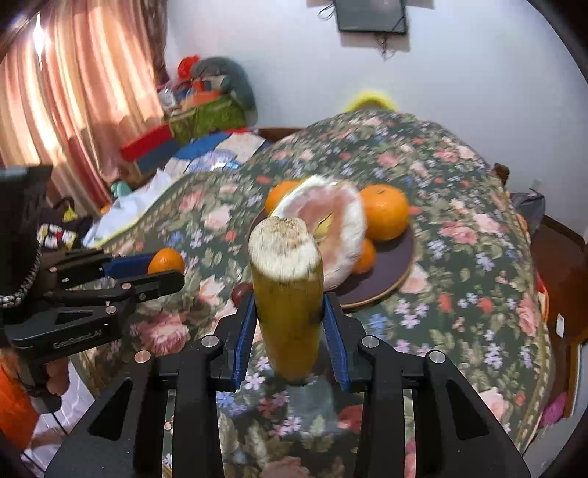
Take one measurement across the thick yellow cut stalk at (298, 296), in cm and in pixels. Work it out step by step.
Real span ≈ 3.1 cm
Opposite edges: (255, 302), (322, 293)
Span in the image = √((322 - 255)² + (302 - 293)²) = 68 px
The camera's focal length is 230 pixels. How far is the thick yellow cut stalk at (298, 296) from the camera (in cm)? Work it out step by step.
Depth = focal length · real span / span in the image = 230 · 3.1 / 68 = 10.5 cm
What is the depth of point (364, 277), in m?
0.218
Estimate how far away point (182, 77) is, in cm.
141.5
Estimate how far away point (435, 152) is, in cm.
41.0
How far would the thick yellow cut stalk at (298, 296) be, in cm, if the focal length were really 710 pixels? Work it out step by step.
Depth = focal length · real span / span in the image = 710 · 3.1 / 68 = 32.4 cm
